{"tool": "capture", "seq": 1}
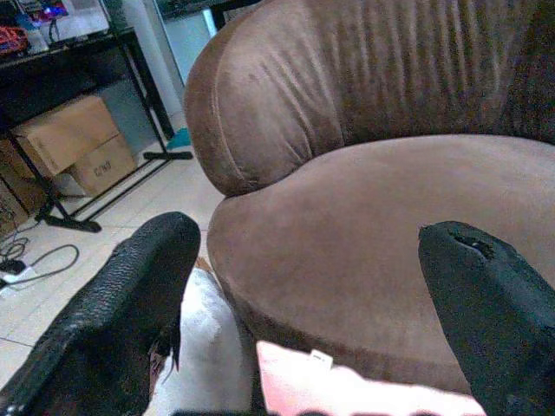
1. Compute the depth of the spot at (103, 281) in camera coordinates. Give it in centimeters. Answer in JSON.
{"answer_cm": 6.5}
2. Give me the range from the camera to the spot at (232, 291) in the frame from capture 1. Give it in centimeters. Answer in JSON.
{"answer_cm": 53.4}
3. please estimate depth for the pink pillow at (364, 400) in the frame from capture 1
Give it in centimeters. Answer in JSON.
{"answer_cm": 37.0}
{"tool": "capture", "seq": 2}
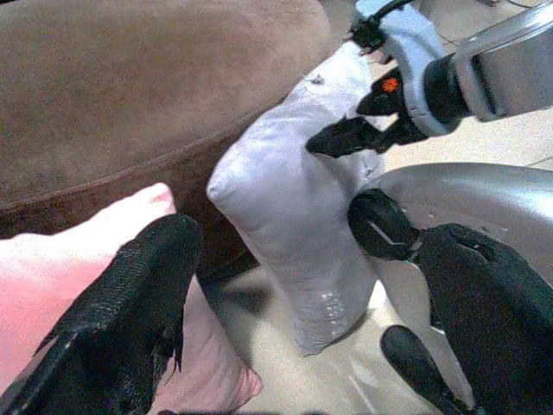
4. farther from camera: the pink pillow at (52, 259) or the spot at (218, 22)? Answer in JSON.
{"answer": "spot at (218, 22)"}
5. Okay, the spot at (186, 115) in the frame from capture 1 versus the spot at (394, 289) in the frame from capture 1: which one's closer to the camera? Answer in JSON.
{"answer": "spot at (394, 289) in the frame from capture 1"}
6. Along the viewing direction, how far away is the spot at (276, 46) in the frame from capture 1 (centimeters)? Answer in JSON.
{"answer_cm": 70.6}
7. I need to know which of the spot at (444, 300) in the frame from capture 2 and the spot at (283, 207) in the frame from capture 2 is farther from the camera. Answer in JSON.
{"answer": "spot at (283, 207) in the frame from capture 2"}
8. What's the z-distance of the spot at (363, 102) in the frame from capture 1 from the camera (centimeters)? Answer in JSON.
{"answer_cm": 75.7}
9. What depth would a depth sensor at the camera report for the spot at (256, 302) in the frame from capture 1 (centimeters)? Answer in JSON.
{"answer_cm": 49.2}
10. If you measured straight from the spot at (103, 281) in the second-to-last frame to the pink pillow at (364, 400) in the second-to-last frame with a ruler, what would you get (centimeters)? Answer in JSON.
{"answer_cm": 37.8}
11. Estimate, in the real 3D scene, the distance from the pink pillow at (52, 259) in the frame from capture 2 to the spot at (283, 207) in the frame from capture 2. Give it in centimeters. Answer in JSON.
{"answer_cm": 20.6}
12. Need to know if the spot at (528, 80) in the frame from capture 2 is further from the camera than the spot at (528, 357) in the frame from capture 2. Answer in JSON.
{"answer": true}
